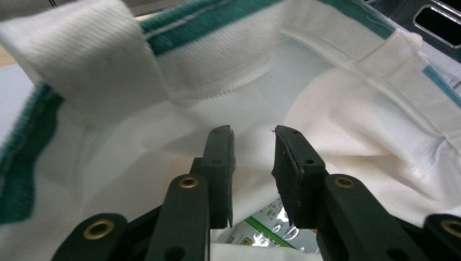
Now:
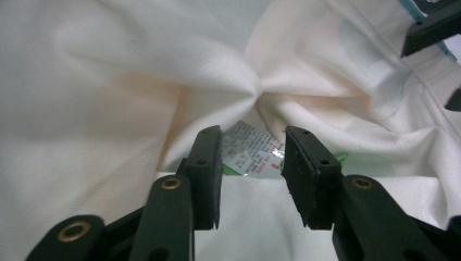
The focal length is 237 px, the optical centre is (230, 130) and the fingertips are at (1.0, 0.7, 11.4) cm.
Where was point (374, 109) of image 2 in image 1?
[405, 170]
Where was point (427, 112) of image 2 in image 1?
[459, 177]
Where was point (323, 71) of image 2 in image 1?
[356, 133]
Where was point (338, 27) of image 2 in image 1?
[372, 98]
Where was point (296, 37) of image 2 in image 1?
[331, 104]
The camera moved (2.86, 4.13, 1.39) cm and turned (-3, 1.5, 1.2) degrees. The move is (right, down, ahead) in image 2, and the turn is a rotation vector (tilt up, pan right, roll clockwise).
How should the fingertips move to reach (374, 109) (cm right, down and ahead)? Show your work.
In image 1: (405, 170)
Lens distortion: small
Without the rotation = (405, 170) rotated by (3, -1.5, -1.2) degrees = (395, 153)
Disparity in y = 153 - 109 = 44 px
Pixels from centre = 153 - 130 = 23 px
Depth = (focal length * move down - pixels from centre * move ahead) / disparity = (237 * 4.13 - 23 * 1.39) / 44 = (978.81 - 31.97) / 44 = 946.84 / 44 = 21.5 cm
Right of the camera ~ 13.2 cm
Down from the camera ~ -2.0 cm
Offset = (right, down, depth) - fingertips = (13.2, -2.0, 21.5) - (1.0, 0.7, 11.4) = (12.2, -2.7, 10.1) cm
Between the fingers? no
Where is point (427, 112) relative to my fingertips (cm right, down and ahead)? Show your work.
In image 1: (459, 177)
Lens distortion: small
Without the rotation = (459, 177) rotated by (3, -1.5, -1.2) degrees = (446, 159)
Disparity in y = 159 - 112 = 47 px
Pixels from centre = 159 - 130 = 29 px
Depth = (focal length * move down - pixels from centre * move ahead) / disparity = (237 * 4.13 - 29 * 1.39) / 47 = (978.81 - 40.31) / 47 = 938.5 / 47 = 20.0 cm
Right of the camera ~ 16.8 cm
Down from the camera ~ -1.6 cm
Offset = (right, down, depth) - fingertips = (16.8, -1.6, 20.0) - (1.0, 0.7, 11.4) = (15.8, -2.3, 8.6) cm
Between the fingers? no
